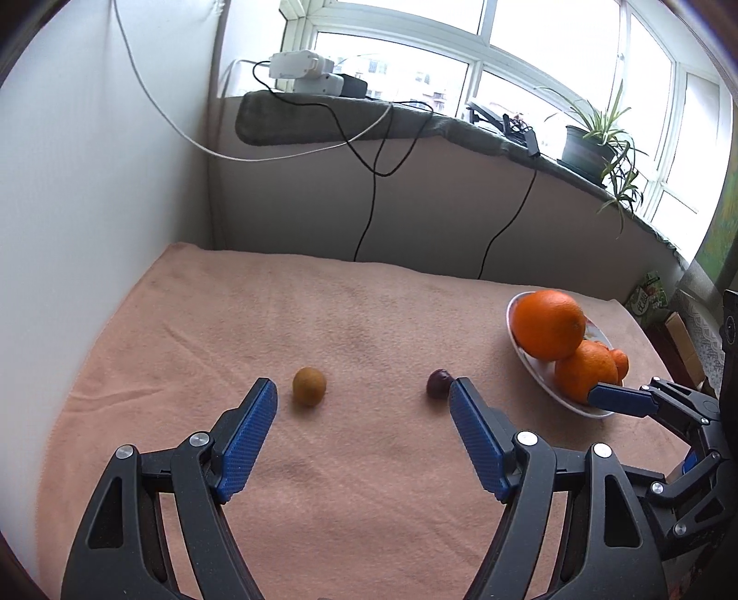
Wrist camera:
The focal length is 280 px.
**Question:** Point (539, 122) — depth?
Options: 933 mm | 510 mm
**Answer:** 933 mm

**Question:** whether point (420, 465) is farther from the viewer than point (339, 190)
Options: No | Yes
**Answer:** No

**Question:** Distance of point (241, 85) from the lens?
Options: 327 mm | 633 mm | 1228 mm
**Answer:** 327 mm

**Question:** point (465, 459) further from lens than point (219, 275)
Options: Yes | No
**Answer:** No

